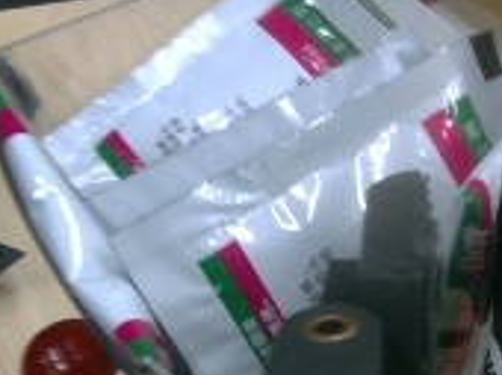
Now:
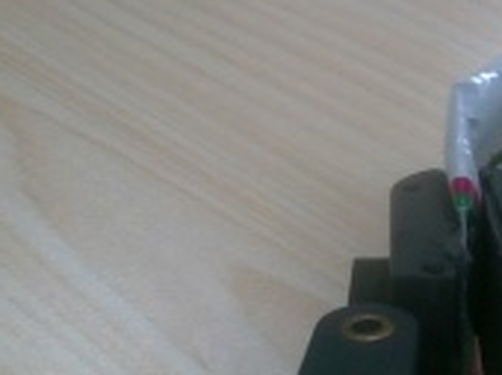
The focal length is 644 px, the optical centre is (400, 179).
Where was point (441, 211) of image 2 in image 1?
on the gripper
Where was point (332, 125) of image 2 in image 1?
out of view
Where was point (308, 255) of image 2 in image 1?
out of view
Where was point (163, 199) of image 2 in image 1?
out of view
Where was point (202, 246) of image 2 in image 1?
out of view
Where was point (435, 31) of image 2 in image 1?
out of view
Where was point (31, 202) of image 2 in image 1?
out of view
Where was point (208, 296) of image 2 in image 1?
out of view
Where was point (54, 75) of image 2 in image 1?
out of view
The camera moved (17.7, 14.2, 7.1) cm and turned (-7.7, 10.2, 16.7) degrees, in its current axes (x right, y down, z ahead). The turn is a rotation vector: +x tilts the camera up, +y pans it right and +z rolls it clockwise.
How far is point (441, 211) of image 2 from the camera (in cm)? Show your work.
In image 1: it moves with the camera, so can't triangulate
Depth ≈ 9.4 cm
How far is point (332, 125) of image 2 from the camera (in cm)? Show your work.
In image 1: out of view, so can't triangulate
Depth ≈ 18.3 cm
